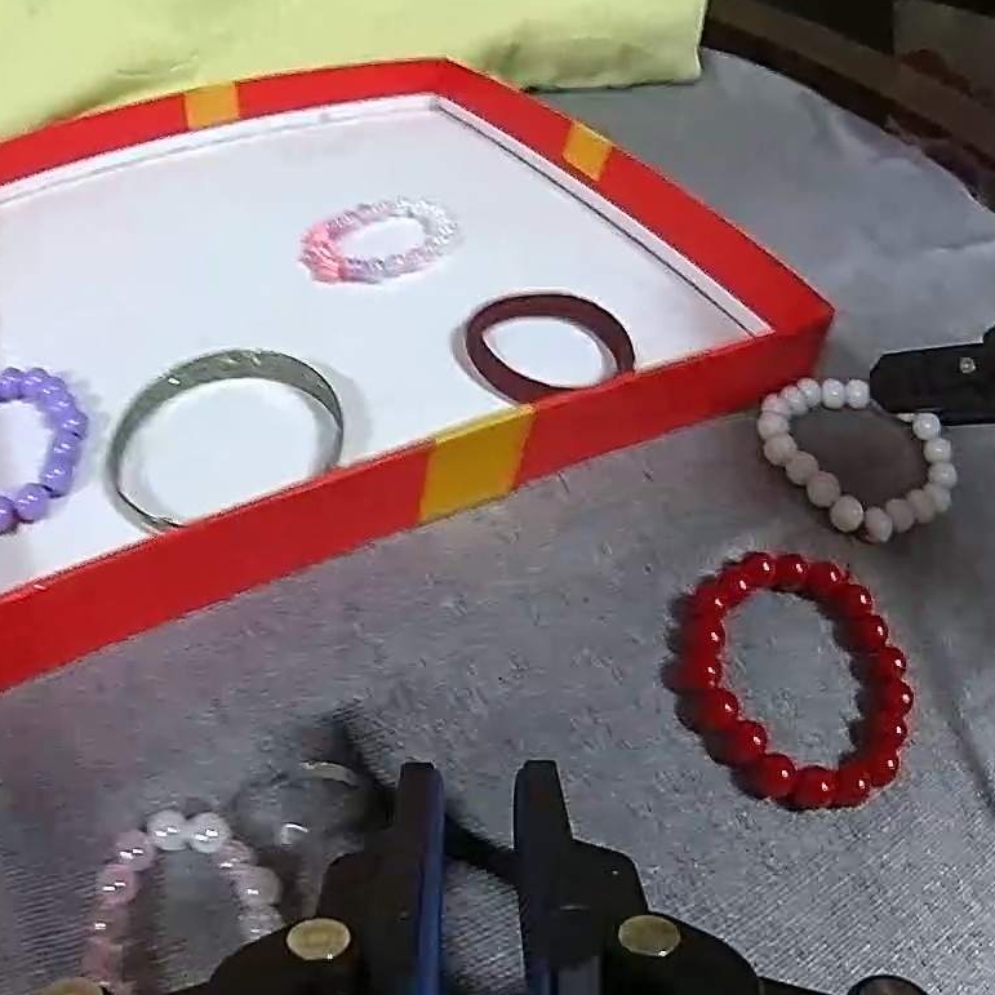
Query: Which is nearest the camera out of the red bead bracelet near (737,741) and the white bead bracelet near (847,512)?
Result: red bead bracelet
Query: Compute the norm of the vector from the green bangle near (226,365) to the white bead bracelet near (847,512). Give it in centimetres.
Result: 17.8
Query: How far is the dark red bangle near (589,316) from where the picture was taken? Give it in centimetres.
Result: 23.4
